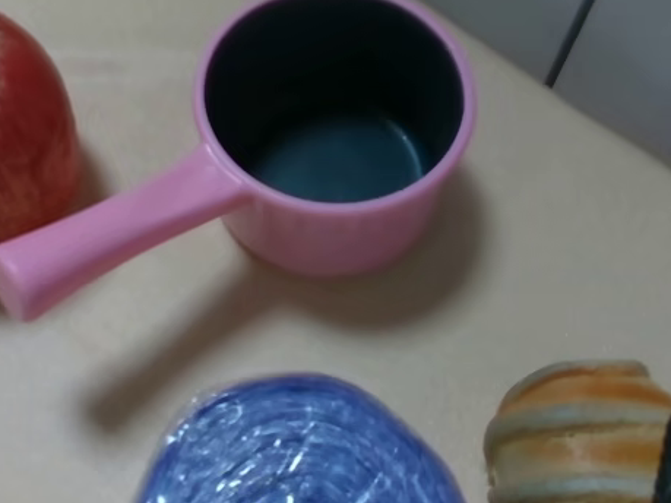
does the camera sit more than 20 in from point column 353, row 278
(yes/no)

No

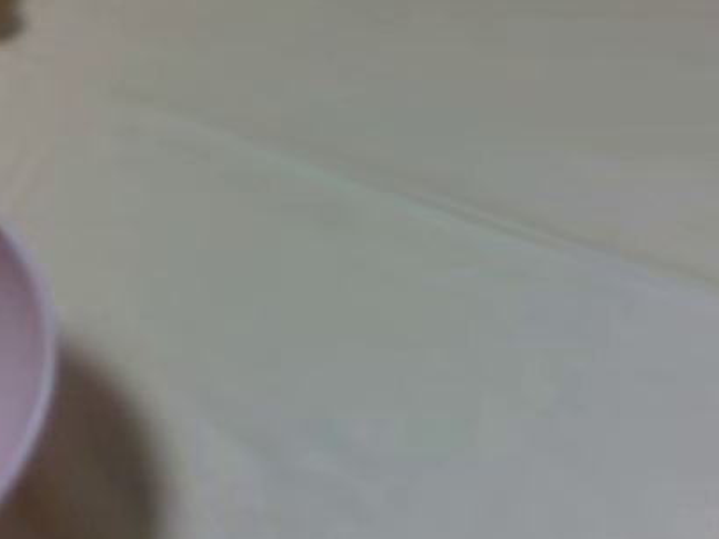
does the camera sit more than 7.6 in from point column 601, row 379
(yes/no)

Yes

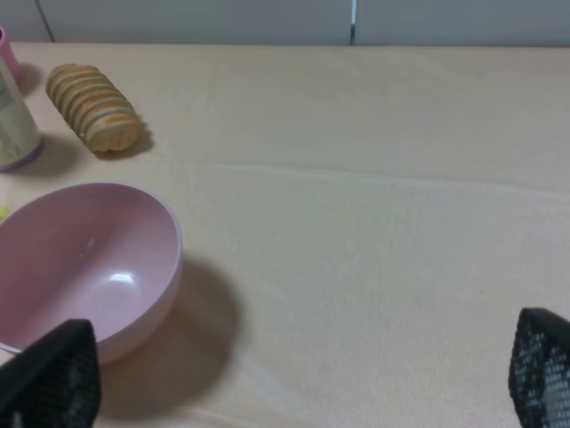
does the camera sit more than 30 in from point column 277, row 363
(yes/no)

No

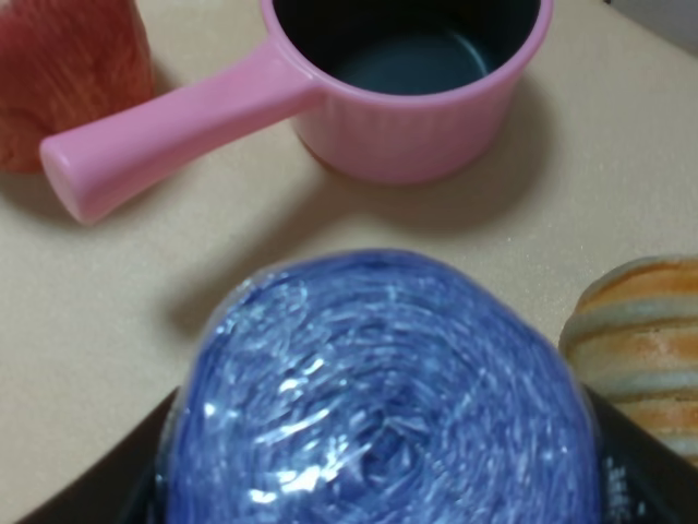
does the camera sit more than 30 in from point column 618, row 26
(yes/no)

No

